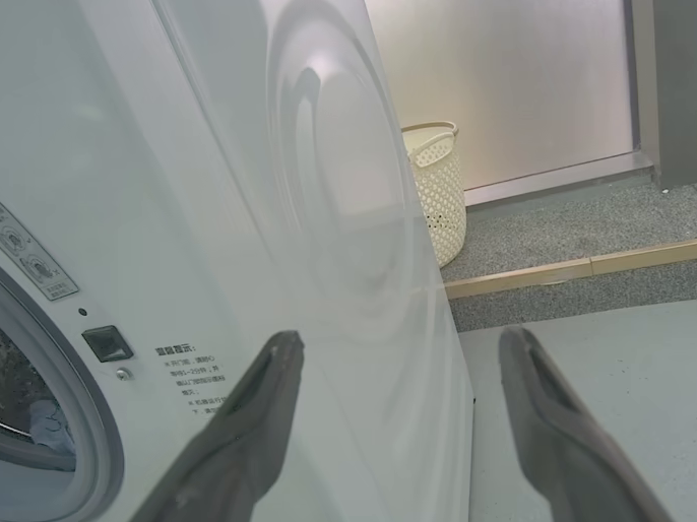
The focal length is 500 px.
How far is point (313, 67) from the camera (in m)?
0.363
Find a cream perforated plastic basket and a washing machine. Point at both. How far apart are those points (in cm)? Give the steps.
Cream perforated plastic basket: at (428, 138), depth ~ 94.6 cm
Washing machine: at (84, 191), depth ~ 21.4 cm
Gap across the image ~ 28.7 cm
Depth gap = 94.6 - 21.4 = 73.2 cm
Distance = sqrt(gap across the image**2 + depth gap**2) = sqrt(28.7**2 + 73.2**2) = 78.6 cm
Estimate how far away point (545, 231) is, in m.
1.007
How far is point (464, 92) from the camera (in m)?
1.076
